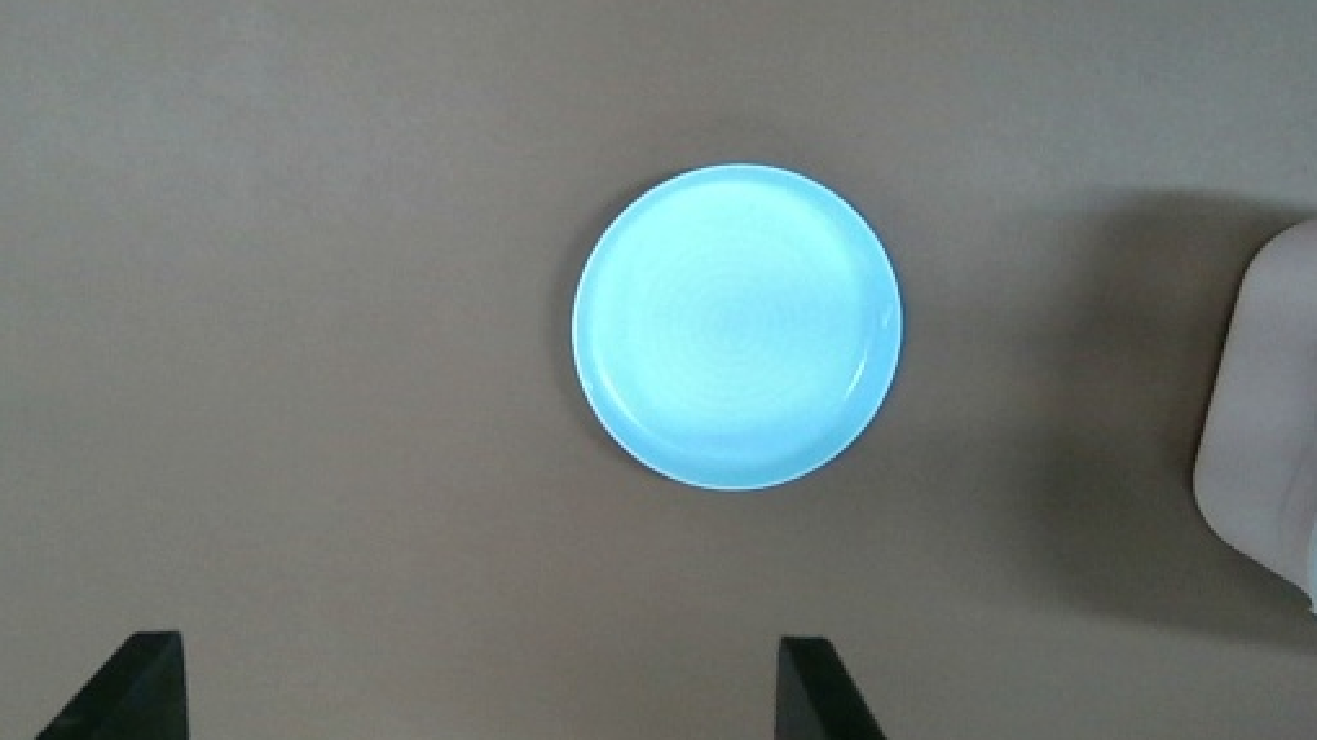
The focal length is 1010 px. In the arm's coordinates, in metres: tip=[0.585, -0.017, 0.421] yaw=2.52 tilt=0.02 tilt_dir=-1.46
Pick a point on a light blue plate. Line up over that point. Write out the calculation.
Light blue plate: pixel (738, 309)
Spot straight below the gripper: (538, 367)
Error right in the image ≈ 0.116 m
Error up in the image ≈ 0.032 m
Image right, in the arm's axes = (cos(yaw), sin(yaw)) = (cos(2.52), sin(2.52)) = (-0.813, 0.582)
Image up, in the arm's axes = (-sin(yaw), cos(yaw)) = (-0.582, -0.813)
Move = error right × image right + error up × image up = 0.116 × (-0.813, 0.582) + 0.032 × (-0.582, -0.813) = (-0.113, 0.041) m
Goal = tip + move = (0.585, -0.017) + (-0.113, 0.041) = (0.472, 0.024) m
Distance to move = √((-0.113)² + 0.041²) = 0.120 m
Already lined up (within 0.02 m)? 0.120 ≥ 0.02, so no
